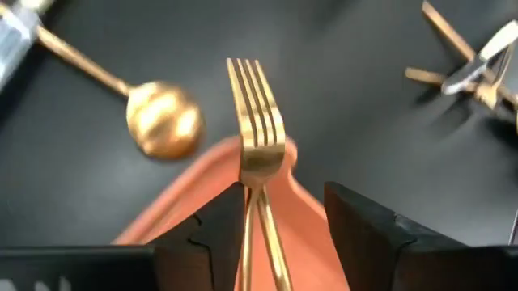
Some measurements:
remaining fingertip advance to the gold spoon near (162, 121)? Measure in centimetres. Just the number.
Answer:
7.3
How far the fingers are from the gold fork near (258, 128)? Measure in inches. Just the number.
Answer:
1.2
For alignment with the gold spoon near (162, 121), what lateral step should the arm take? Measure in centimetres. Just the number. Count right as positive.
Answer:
-7.7
